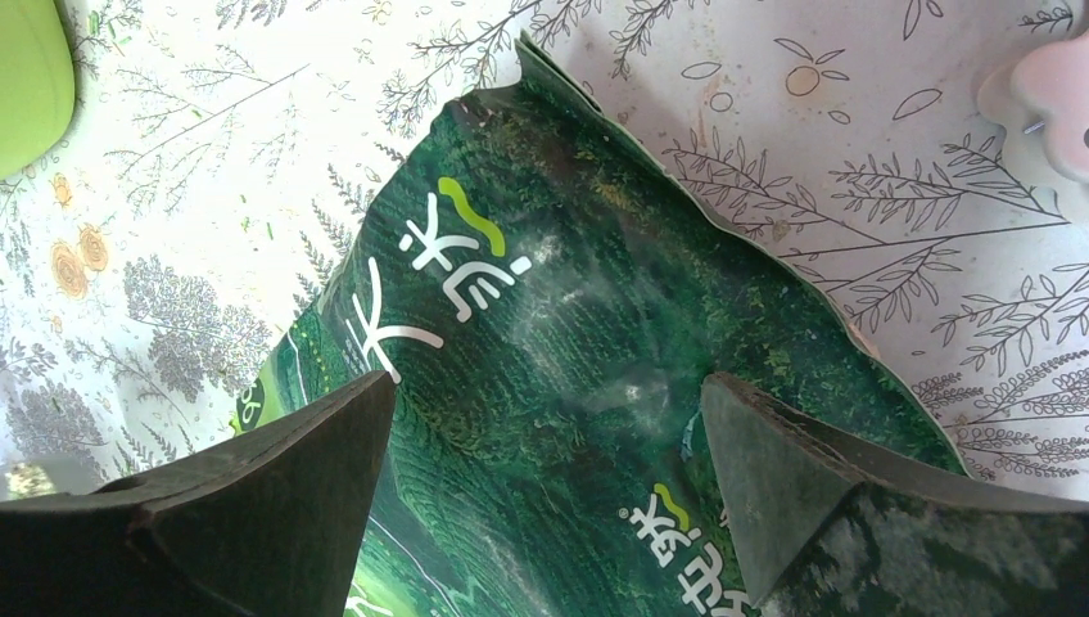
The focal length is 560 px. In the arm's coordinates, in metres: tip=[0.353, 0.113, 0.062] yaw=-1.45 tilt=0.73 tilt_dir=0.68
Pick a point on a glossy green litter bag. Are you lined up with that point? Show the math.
Glossy green litter bag: at (542, 288)
Going straight down, the gripper lands at: (553, 377)
Error right in the picture: about -0.002 m
Error up in the picture: about 0.025 m
Picture right, in the arm's axes = (cos(yaw), sin(yaw)) = (cos(-1.45), sin(-1.45)) = (0.121, -0.993)
Picture up, in the arm's axes = (-sin(yaw), cos(yaw)) = (0.993, 0.121)
Move = error right * picture right + error up * picture up = -0.002 * (0.121, -0.993) + 0.025 * (0.993, 0.121) = (0.025, 0.005) m
Target = tip + move = (0.353, 0.113) + (0.025, 0.005) = (0.378, 0.118) m
Distance to move = sqrt(0.025^2 + 0.005^2) = 0.025 m
Lined up (within 0.02 m)? 0.025 >= 0.02, so no
